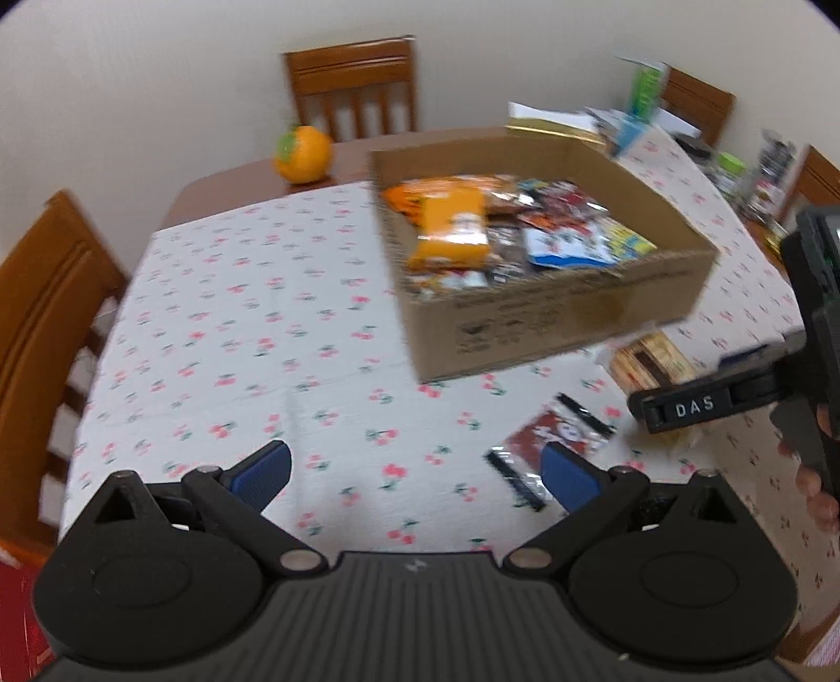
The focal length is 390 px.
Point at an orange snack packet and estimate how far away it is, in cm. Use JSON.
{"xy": [453, 226], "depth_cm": 27.8}
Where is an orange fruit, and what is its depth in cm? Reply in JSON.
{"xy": [304, 150], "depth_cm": 43.3}
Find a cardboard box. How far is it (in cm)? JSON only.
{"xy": [494, 328], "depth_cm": 23.4}
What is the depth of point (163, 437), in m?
0.242
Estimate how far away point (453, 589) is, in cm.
5.3
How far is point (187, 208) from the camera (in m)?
0.477
